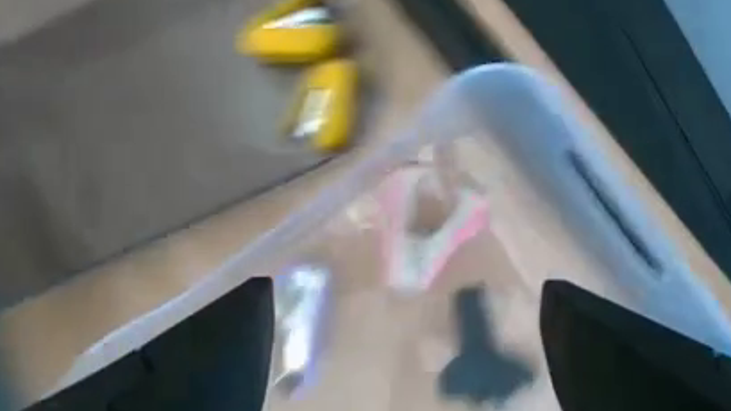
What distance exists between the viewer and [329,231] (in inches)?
10.68

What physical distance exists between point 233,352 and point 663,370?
56mm

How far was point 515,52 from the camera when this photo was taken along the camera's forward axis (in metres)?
0.254

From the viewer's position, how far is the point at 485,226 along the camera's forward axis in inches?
10.44

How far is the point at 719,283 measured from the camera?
25.2 centimetres

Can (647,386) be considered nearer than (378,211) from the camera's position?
Yes

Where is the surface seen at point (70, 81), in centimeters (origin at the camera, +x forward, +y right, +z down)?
(28.1, -14.4, -6.1)

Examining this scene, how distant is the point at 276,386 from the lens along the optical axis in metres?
0.273

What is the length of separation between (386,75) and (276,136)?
0.059m

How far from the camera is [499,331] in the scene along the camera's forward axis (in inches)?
10.44

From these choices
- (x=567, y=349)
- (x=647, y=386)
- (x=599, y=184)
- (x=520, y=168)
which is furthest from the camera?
(x=520, y=168)

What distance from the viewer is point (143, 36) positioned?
278 millimetres

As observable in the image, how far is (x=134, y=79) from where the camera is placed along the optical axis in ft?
0.914

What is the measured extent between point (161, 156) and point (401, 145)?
0.377 feet

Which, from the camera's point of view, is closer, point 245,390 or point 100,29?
point 245,390

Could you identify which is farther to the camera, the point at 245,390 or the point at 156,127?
the point at 156,127

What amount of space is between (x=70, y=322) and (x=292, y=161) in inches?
5.30

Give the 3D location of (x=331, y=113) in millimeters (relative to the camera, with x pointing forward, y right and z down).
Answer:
(253, -15, -40)

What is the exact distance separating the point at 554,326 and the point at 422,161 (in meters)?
0.169

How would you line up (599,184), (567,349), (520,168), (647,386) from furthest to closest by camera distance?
(520,168) > (599,184) > (567,349) > (647,386)

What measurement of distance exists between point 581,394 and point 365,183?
185 millimetres

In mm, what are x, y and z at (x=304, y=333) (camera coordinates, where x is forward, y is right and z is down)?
(272, -29, 60)

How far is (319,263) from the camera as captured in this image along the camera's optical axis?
10.69 inches
